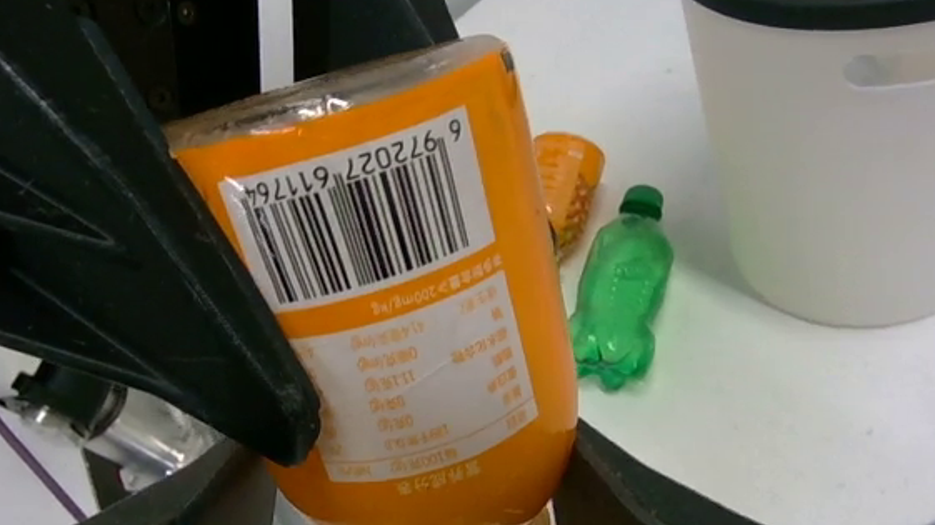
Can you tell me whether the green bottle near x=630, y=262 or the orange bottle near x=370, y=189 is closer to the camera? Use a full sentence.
Comparing how far the green bottle near x=630, y=262 and the orange bottle near x=370, y=189 are from the camera, the nearer is the orange bottle.
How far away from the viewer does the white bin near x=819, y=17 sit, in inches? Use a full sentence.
From the lens, the white bin near x=819, y=17 is about 9.5 inches away.
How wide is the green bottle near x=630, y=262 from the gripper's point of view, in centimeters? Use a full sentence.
The width of the green bottle near x=630, y=262 is 5.7 centimeters.
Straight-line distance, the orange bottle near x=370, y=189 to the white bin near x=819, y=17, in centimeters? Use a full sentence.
As the crow flies, the orange bottle near x=370, y=189 to the white bin near x=819, y=17 is 24.2 centimeters.
